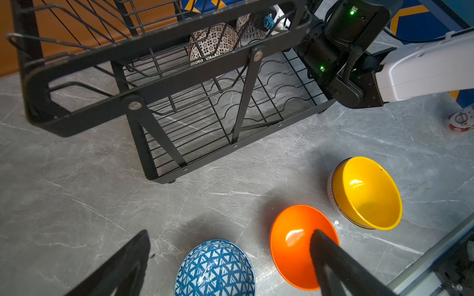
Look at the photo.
For the yellow bowl seen at 363,190 to end up at the patterned bowl seen at 216,269, does it shift right or left?
Left
Compared with the dish rack seen at 201,106, is the orange bowl seen at 297,222 further right or left in the photo?
Right
relative to the dish rack seen at 201,106, is the patterned bowl seen at 216,269 down or up in the photo
Down
When the yellow bowl seen at 363,190 is moved to the dish rack seen at 201,106, is the motion up or down in the image?
Up
